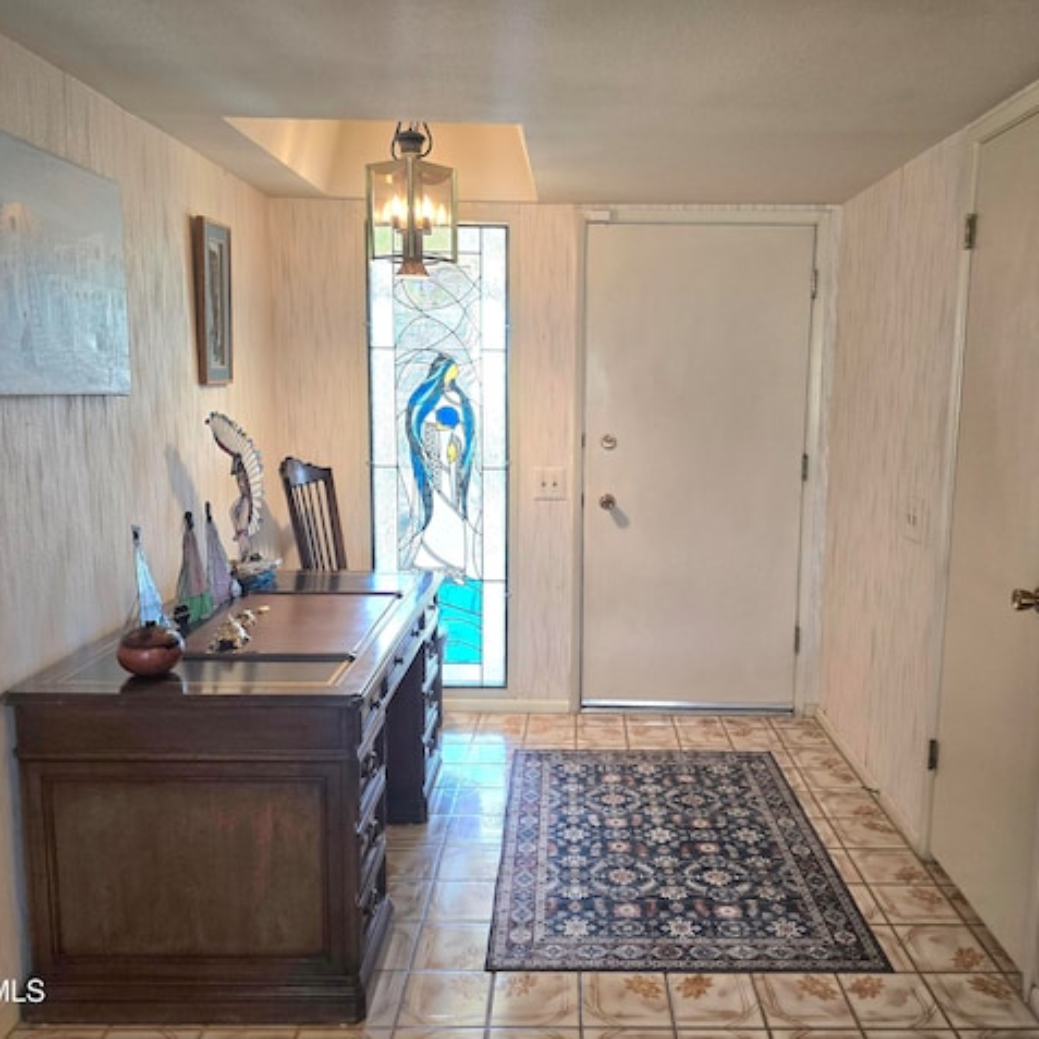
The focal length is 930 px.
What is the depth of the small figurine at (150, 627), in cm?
206.6
